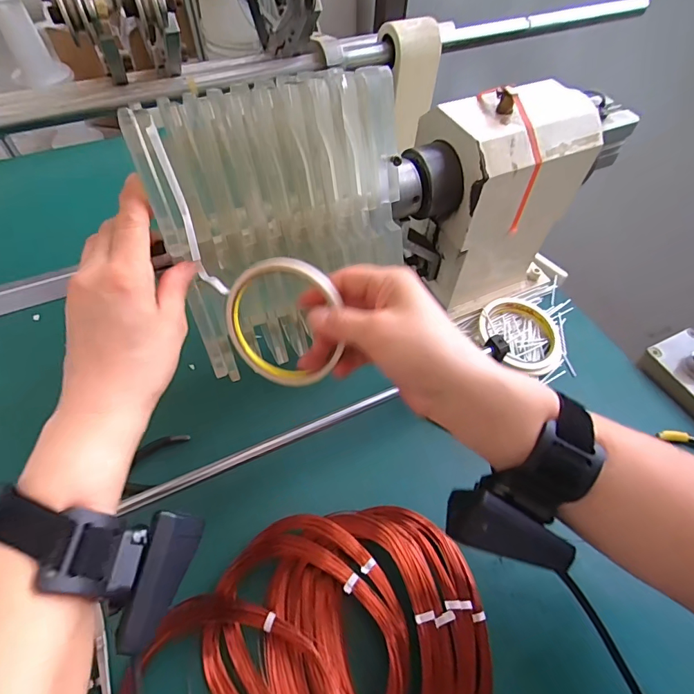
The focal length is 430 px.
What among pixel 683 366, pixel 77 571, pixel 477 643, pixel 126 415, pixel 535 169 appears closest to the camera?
pixel 77 571

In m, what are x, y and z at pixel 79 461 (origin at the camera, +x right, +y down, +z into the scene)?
(-0.132, 0.057, 0.211)

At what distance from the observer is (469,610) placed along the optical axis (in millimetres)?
325

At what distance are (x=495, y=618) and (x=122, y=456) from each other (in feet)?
1.05

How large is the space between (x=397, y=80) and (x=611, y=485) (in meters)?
0.43

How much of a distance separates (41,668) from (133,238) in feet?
0.68

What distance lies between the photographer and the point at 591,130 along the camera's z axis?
1.206ft

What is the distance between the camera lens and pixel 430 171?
35.5cm

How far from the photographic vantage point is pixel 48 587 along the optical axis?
0.617ft

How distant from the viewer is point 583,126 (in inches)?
14.27

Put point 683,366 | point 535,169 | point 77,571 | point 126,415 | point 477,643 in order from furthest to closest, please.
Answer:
point 683,366 > point 535,169 > point 477,643 > point 126,415 > point 77,571

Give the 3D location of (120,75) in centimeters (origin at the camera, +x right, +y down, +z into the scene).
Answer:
(-19.3, -23.2, 36.4)

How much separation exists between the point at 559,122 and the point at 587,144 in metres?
0.04

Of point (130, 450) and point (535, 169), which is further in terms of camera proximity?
point (535, 169)

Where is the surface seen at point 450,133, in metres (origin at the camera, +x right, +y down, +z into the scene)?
(0.087, -0.180, 0.359)

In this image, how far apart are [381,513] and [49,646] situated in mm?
234

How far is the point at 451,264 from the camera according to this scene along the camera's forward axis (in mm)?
443

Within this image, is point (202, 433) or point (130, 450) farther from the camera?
point (202, 433)

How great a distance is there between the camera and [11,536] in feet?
0.63

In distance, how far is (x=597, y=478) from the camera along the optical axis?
22.5cm

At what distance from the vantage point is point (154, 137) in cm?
23.6

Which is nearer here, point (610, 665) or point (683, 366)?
point (610, 665)
